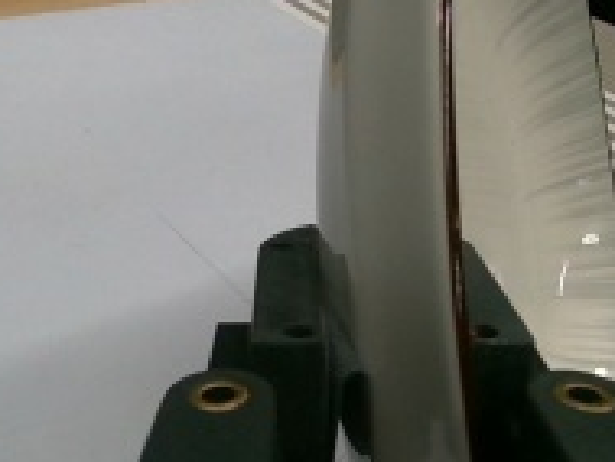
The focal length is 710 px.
1. I want to know how far the point at <21, 366> is from the camera. (in mm) Format: JSON
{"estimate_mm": 232}
2. When you look at this picture and think about how far things are from the camera, which would you say is nearer, the point at <551, 60> or the point at <131, 141>? Format: JSON
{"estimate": "point at <551, 60>"}
3. What's the camera's distance to the point at <424, 330> in mm? Format: JSON
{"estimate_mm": 73}
